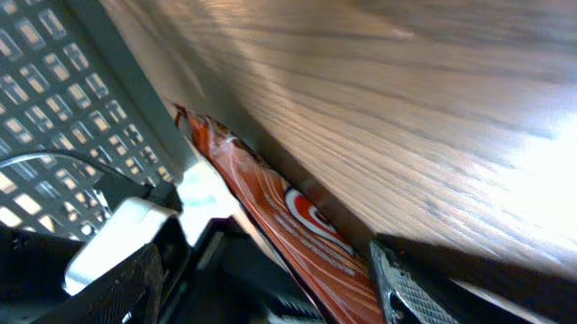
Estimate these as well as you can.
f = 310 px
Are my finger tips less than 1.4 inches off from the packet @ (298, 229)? Yes
